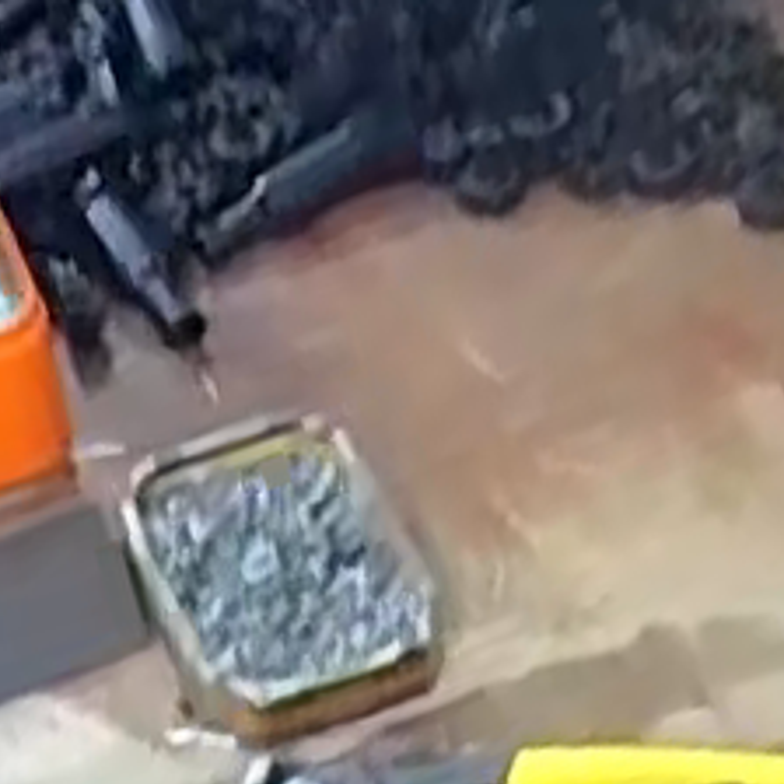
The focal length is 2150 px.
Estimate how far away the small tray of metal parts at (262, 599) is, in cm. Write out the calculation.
Opposite edges: (227, 427), (339, 724)
True size ≈ 7.6 cm
Size in pixels = √((339 - 227)² + (724 - 427)²) = 317 px
Depth = focal length × true size / size in pixels = 2150 × 7.6 / 317 = 51.5 cm
